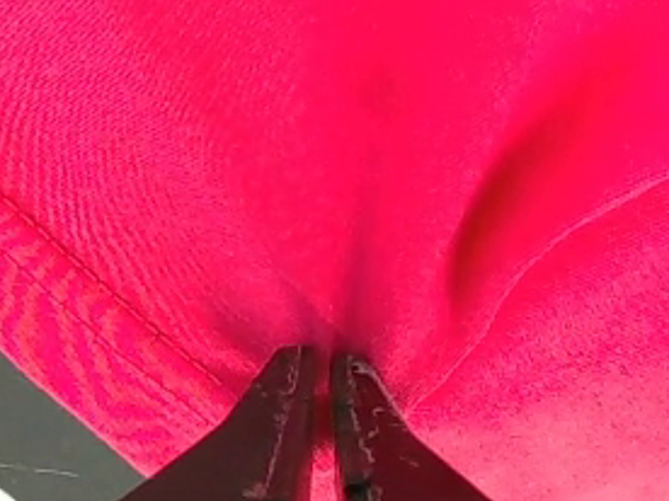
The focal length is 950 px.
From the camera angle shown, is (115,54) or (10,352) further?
(10,352)

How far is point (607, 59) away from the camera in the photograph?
4.61 inches

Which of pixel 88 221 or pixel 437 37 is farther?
pixel 88 221

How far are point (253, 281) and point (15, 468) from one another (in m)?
0.082

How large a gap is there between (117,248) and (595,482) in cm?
8.5

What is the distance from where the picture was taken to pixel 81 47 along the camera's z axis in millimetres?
130

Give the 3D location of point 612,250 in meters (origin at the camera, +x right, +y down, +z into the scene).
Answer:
(0.038, 0.000, 0.129)

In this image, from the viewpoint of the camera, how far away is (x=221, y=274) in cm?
14.3

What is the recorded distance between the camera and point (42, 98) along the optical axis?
135 mm

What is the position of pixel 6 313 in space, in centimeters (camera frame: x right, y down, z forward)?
(-5.3, 1.0, 15.2)

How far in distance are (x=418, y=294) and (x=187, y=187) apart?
37 millimetres

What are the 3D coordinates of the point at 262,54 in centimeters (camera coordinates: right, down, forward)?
(-0.9, -2.6, 12.5)

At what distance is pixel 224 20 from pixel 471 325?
55 mm

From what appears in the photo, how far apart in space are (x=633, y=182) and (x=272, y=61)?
0.163 feet

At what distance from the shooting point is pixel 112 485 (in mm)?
186

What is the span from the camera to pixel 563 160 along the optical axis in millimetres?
124

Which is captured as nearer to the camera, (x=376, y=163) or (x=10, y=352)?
(x=376, y=163)

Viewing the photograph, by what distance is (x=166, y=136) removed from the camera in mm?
134

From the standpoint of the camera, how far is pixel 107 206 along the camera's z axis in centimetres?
14.2

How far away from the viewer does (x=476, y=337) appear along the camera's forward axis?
0.139 m

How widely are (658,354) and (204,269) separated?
6.8cm
